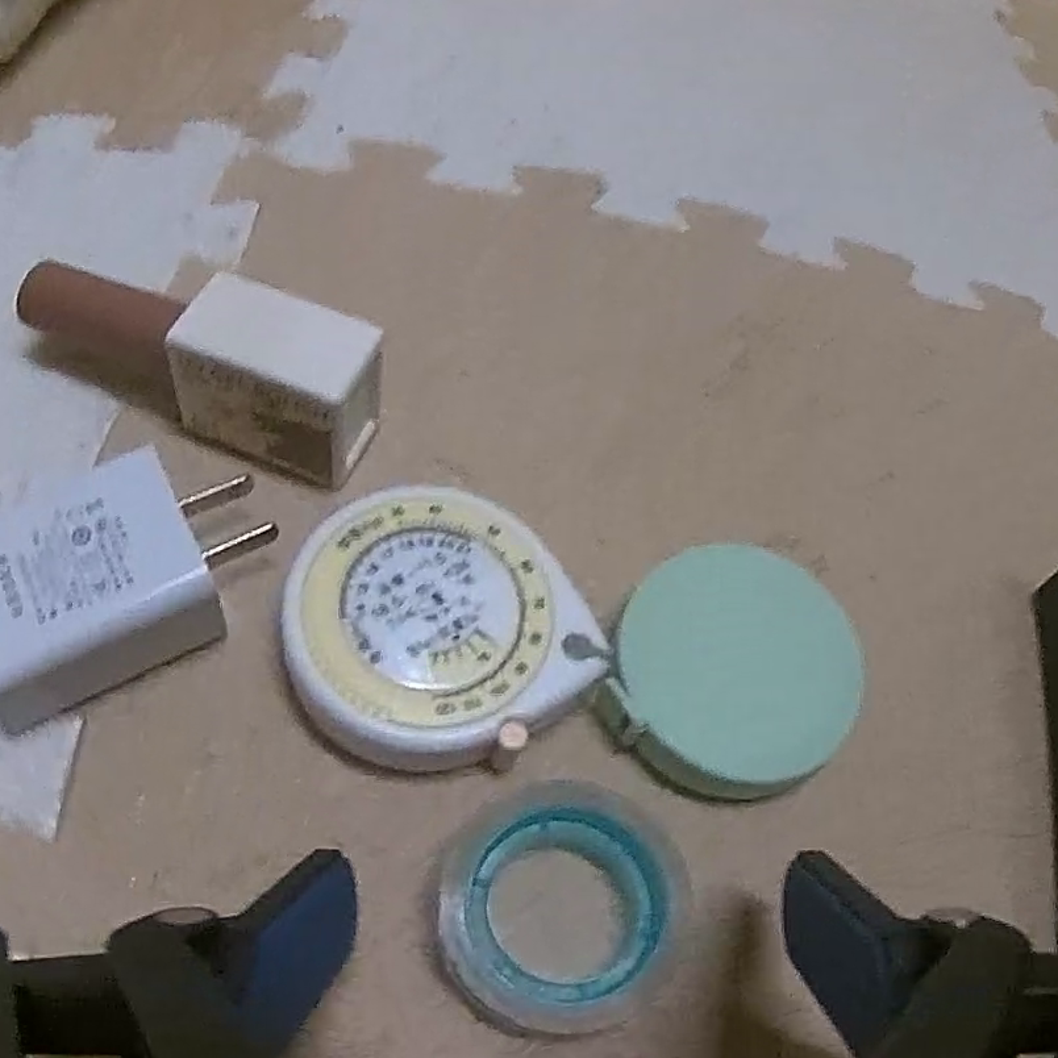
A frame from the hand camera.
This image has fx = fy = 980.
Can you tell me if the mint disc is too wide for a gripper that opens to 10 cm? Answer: No
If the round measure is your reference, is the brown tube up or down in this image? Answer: Up
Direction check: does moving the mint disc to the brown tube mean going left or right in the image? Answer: Left
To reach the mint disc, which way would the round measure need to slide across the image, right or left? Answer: Right
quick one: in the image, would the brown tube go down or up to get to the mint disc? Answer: Down
